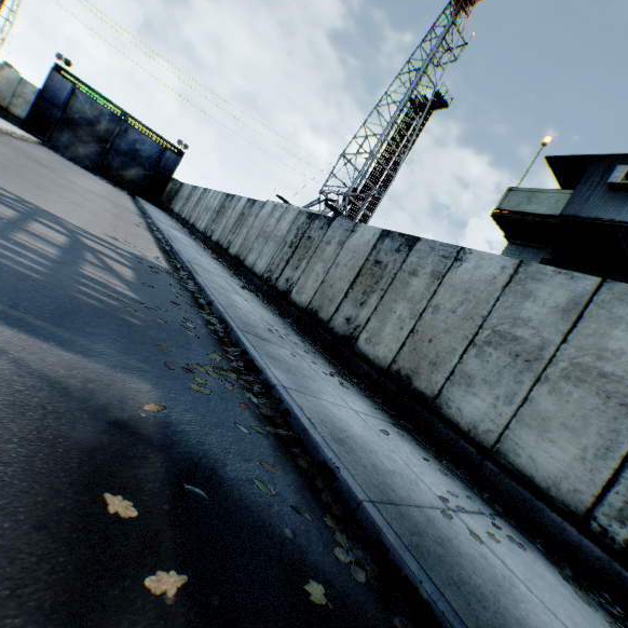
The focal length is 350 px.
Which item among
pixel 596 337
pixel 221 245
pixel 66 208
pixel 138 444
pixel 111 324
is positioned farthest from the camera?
pixel 221 245

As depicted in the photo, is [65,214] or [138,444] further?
[65,214]

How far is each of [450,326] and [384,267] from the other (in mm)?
2478

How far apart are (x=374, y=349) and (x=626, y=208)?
694 centimetres

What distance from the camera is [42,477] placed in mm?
1712

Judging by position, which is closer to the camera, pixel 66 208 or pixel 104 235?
pixel 104 235

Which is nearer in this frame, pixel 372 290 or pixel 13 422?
pixel 13 422

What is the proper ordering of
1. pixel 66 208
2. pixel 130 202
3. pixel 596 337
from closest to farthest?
pixel 596 337
pixel 66 208
pixel 130 202

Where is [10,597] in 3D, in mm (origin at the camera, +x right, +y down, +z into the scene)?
(-1066, 996, 1227)

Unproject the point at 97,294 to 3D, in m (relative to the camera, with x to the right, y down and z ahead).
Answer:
(-2.72, -0.25, 4.42)

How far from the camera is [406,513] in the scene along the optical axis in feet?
9.78

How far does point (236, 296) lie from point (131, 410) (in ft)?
22.4

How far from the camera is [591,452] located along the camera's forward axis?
410 centimetres

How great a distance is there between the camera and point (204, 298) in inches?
292

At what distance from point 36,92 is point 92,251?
33787mm

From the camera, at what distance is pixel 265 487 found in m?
2.60

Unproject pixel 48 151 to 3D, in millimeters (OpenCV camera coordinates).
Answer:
(-18643, -11371, 24754)

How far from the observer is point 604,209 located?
8385mm

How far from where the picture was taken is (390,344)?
23.3 feet

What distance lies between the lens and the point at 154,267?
7.94 meters

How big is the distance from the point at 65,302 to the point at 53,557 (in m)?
2.95

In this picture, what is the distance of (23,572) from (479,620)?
251cm

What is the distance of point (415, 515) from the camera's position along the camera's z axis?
304 cm
